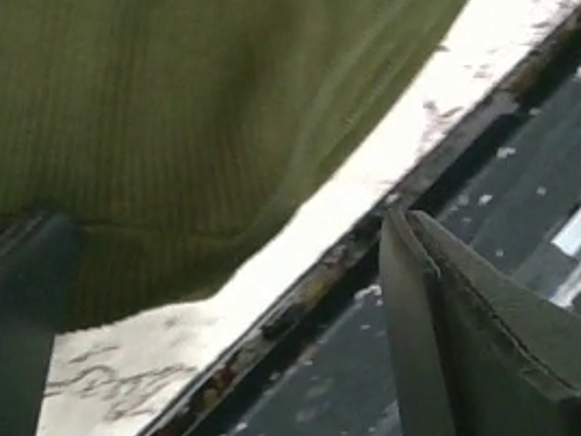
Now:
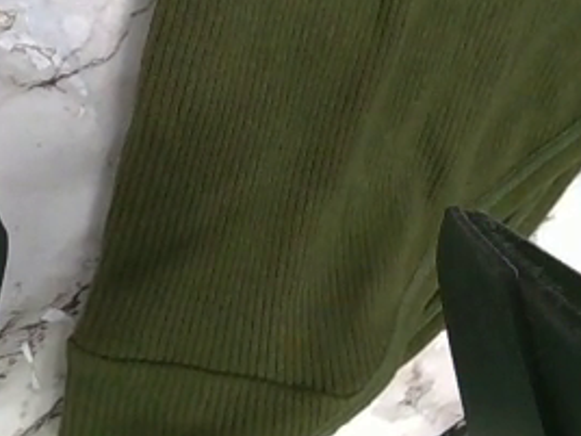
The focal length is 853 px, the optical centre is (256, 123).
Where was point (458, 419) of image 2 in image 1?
[388, 187]
